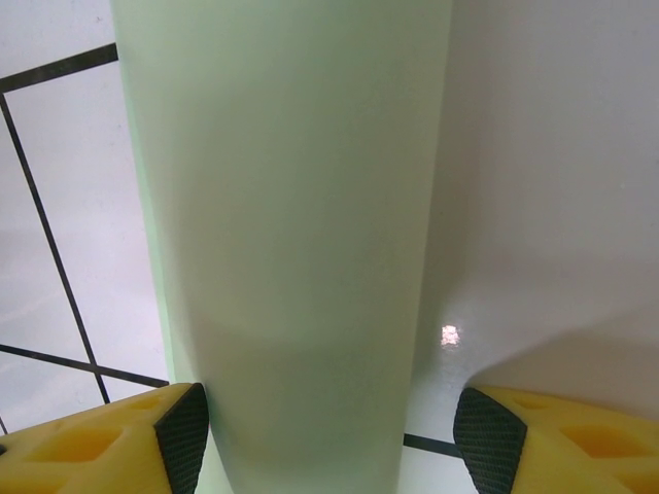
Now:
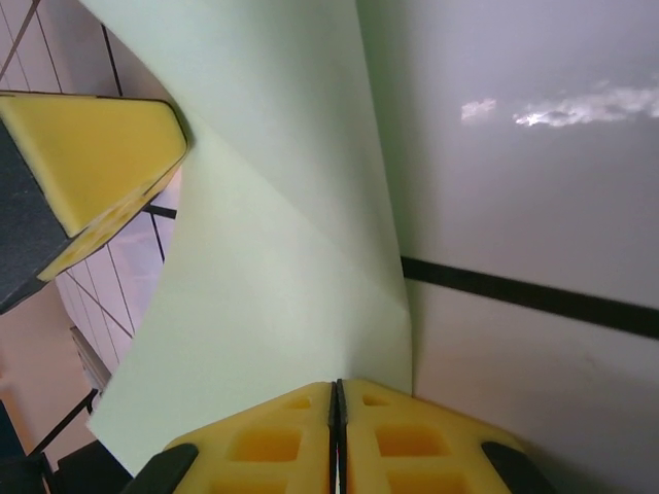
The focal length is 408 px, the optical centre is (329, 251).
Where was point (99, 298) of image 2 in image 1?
out of view
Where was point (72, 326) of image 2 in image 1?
out of view
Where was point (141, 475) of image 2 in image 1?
on the gripper
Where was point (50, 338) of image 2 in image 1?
out of view
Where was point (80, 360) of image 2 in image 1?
out of view
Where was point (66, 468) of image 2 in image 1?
out of view
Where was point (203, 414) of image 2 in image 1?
out of view
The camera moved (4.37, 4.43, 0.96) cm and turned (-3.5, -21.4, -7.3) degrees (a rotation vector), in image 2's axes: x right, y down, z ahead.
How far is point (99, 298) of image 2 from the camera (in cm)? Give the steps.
Same point in image 1: out of view, so can't triangulate
Depth by eye ≈ 33.7 cm
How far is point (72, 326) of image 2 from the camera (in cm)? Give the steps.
Same point in image 1: out of view, so can't triangulate
Depth by eye ≈ 65.6 cm
